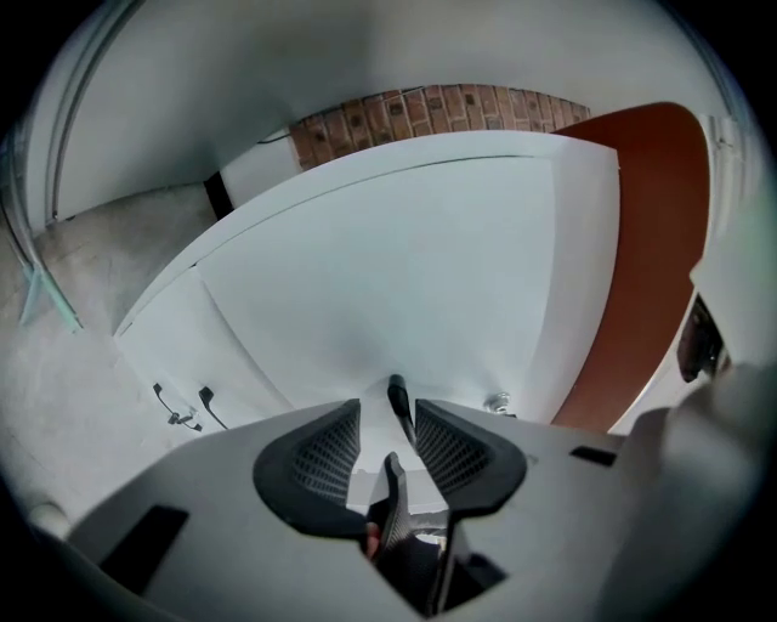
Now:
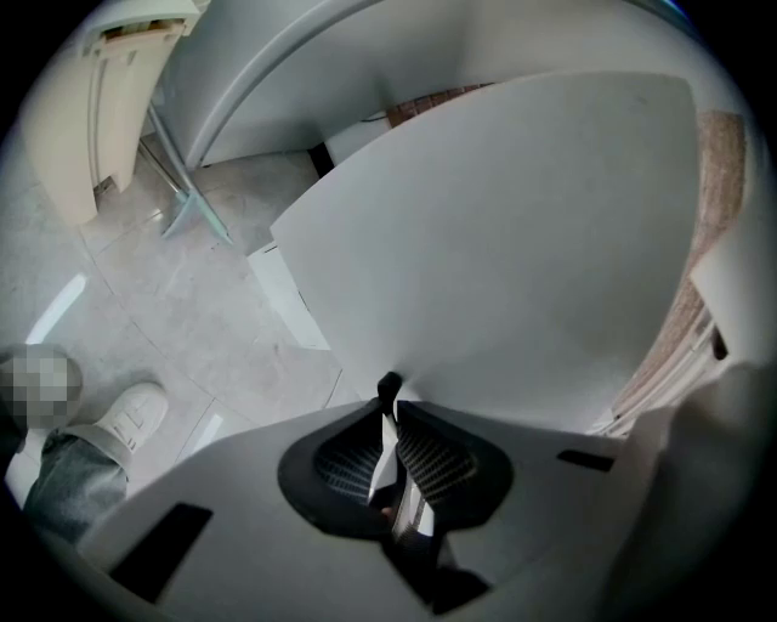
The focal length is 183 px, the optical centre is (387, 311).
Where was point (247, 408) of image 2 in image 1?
out of view
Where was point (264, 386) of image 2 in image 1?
out of view
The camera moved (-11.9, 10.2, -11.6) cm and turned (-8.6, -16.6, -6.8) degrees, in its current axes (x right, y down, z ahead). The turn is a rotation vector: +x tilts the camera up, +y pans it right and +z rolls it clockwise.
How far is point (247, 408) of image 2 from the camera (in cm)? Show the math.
Same point in image 1: out of view, so can't triangulate
Estimated depth ≈ 38.1 cm
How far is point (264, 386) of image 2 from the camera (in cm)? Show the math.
Same point in image 1: out of view, so can't triangulate
Estimated depth ≈ 43.6 cm
